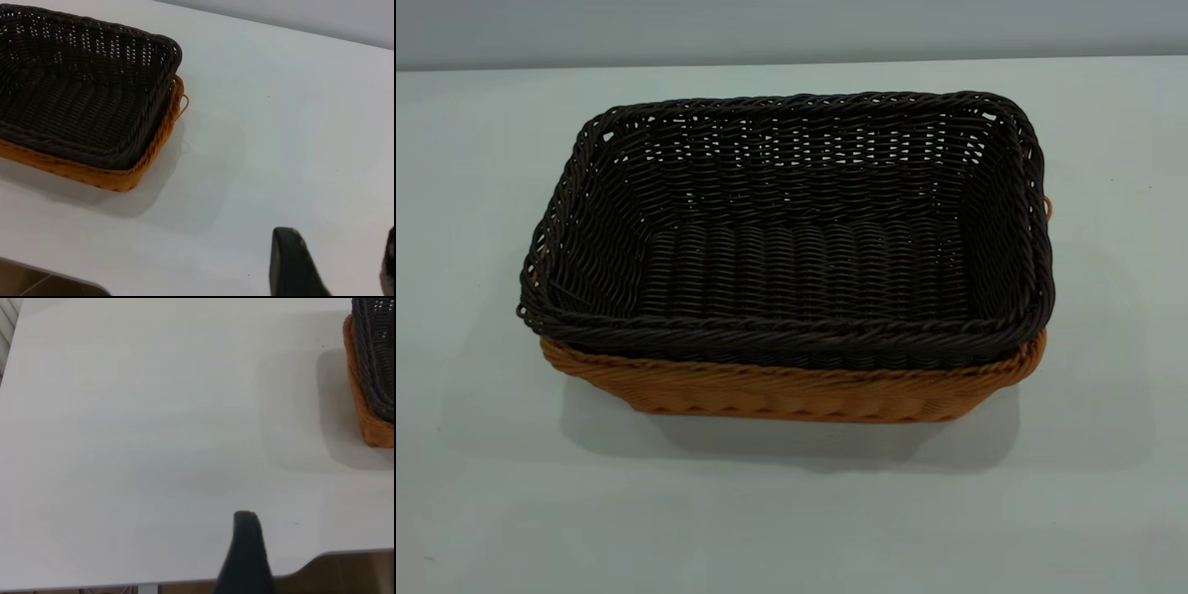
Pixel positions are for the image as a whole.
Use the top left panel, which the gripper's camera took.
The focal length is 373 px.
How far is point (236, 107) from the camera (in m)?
0.630
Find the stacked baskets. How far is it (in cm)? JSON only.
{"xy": [73, 92], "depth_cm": 61.9}
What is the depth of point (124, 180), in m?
0.482
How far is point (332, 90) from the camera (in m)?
0.665
